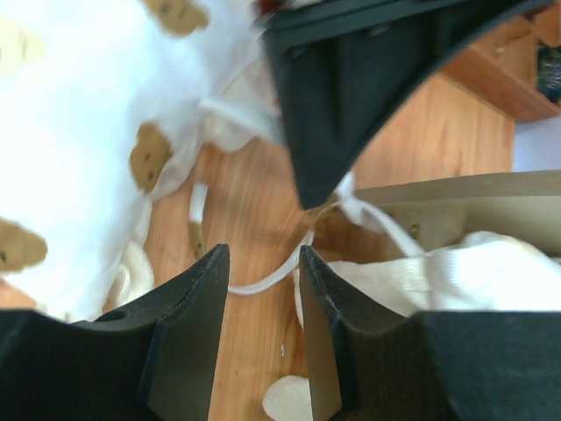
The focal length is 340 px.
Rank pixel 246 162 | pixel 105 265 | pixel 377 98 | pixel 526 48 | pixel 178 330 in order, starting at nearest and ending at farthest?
pixel 178 330, pixel 377 98, pixel 105 265, pixel 246 162, pixel 526 48

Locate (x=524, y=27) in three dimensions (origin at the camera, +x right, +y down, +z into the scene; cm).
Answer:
(31.9, -23.4, 43.7)

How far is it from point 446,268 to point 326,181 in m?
0.066

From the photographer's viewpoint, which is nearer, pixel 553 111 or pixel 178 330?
pixel 178 330

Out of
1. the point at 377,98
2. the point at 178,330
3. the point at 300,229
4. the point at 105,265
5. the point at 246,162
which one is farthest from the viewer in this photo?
the point at 300,229

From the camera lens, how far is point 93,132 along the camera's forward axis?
0.148 m

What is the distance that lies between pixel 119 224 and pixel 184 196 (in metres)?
0.071

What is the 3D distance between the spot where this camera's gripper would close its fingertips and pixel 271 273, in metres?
0.122

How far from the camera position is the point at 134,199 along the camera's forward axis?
170 mm

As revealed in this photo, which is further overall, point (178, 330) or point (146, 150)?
point (146, 150)

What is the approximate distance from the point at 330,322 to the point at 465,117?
453mm

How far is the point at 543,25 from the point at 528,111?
11.7cm

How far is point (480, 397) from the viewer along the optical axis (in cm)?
2.9

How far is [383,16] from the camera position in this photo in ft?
0.364

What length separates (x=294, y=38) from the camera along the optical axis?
0.111 meters

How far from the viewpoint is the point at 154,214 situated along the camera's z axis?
0.223 metres

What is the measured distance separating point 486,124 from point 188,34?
0.436 metres

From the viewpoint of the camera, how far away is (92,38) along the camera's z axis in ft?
0.483

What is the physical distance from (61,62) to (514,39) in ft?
1.778

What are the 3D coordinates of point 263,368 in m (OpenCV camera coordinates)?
(-0.011, 0.122, 0.259)

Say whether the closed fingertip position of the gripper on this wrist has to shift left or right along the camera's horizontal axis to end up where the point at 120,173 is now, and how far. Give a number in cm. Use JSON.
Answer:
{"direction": "left", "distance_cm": 6.7}

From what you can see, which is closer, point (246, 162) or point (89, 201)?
point (89, 201)

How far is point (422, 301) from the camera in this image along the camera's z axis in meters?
0.164

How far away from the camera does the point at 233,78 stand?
0.215 meters

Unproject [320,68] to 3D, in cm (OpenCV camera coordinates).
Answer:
(1.6, -5.2, 12.7)

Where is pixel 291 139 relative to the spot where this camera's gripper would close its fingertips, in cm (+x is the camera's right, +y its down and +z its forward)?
(1.2, -4.8, -1.0)

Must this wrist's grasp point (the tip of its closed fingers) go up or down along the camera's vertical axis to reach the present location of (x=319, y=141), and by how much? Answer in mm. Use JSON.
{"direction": "up", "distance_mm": 48}
